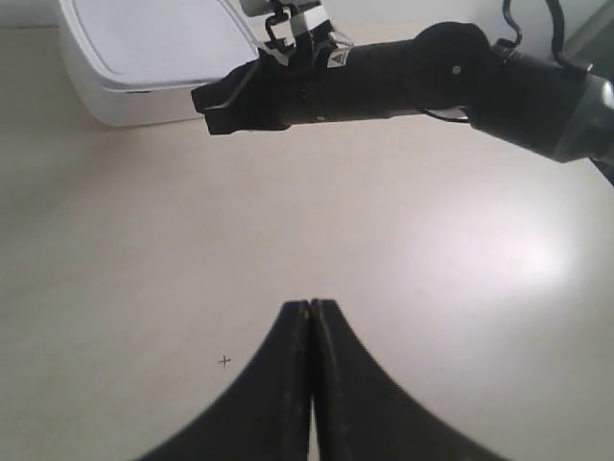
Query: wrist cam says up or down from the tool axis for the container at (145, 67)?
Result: up
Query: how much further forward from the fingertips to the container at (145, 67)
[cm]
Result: ~35.0 cm
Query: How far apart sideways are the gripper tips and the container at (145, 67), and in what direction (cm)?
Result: left by 14.7 cm
